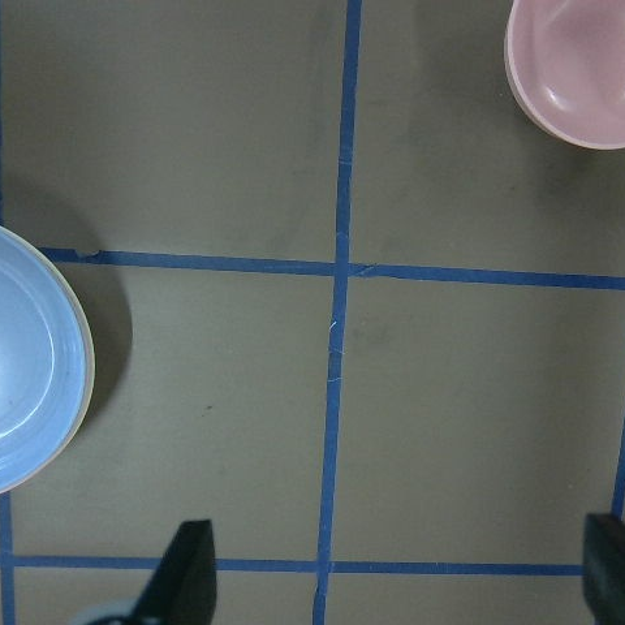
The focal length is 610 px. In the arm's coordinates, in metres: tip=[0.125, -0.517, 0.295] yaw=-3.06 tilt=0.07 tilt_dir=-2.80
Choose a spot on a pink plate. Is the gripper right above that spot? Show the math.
Pink plate: pixel (603, 72)
Going straight down, the gripper lands at: (341, 352)
Gap right in the image ≈ 0.191 m
Gap up in the image ≈ 0.199 m
Image right, in the arm's axes = (cos(yaw), sin(yaw)) = (cos(-3.06), sin(-3.06)) = (-0.997, -0.082)
Image up, in the arm's axes = (-sin(yaw), cos(yaw)) = (0.082, -0.997)
Move = gap right × image right + gap up × image up = 0.191 × (-0.997, -0.082) + 0.199 × (0.082, -0.997) = (-0.174, -0.214) m
Target = tip + move = (0.125, -0.517) + (-0.174, -0.214) = (-0.049, -0.731) m
Distance to move = √((-0.174)² + (-0.214)²) = 0.276 m
Lined up (within 0.02 m)? 0.276 ≥ 0.02, so no
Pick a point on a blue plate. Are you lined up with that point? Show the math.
Blue plate: pixel (11, 332)
Going straight down, the gripper lands at: (341, 352)
Gap right in the image ≈ -0.237 m
Gap up in the image ≈ 0.024 m
Image right, in the arm's axes = (cos(yaw), sin(yaw)) = (cos(-3.06), sin(-3.06)) = (-0.997, -0.082)
Image up, in the arm's axes = (-sin(yaw), cos(yaw)) = (0.082, -0.997)
Move = gap right × image right + gap up × image up = -0.237 × (-0.997, -0.082) + 0.024 × (0.082, -0.997) = (0.238, -0.004) m
Target = tip + move = (0.125, -0.517) + (0.238, -0.004) = (0.363, -0.521) m
Distance to move = √(0.238² + (-0.004)²) = 0.238 m
Lined up (within 0.02 m)? 0.238 ≥ 0.02, so no
